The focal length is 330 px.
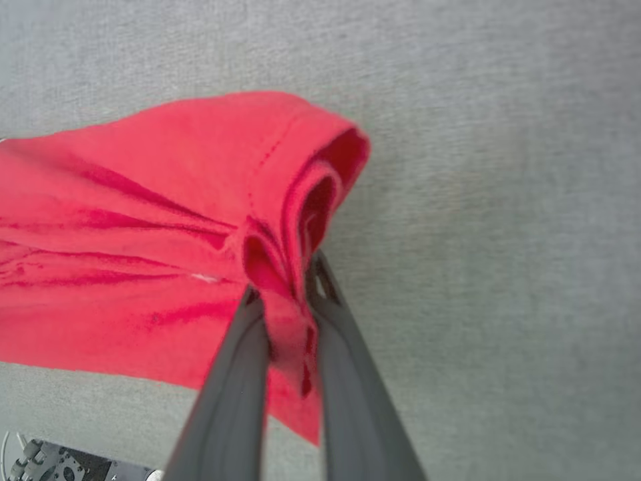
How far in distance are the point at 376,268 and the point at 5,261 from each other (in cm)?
23.1

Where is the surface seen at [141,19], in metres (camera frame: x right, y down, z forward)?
(-0.098, -0.122, 0.165)

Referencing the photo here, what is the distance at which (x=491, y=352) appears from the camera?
14.0cm

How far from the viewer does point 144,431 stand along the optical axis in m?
0.18

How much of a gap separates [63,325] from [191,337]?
9.7cm

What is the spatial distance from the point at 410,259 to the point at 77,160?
6.90 inches

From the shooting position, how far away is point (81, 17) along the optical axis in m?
0.17

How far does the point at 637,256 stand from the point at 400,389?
0.10m

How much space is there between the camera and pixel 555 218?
13.2 centimetres

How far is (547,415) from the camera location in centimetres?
13.8

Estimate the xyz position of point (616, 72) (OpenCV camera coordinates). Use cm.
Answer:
(11.2, -6.3, 12.7)

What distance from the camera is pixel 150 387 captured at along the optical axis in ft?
0.59

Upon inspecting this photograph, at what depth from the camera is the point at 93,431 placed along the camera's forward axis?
0.638 ft

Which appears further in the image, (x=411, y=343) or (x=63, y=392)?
(x=63, y=392)

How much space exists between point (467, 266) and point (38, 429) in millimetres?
300

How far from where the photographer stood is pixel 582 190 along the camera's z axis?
0.13 m

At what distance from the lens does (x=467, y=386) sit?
144 mm

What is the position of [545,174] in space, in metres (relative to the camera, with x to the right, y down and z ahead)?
(0.086, -0.025, 0.132)

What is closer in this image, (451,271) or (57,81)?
(451,271)

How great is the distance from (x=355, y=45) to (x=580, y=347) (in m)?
0.15
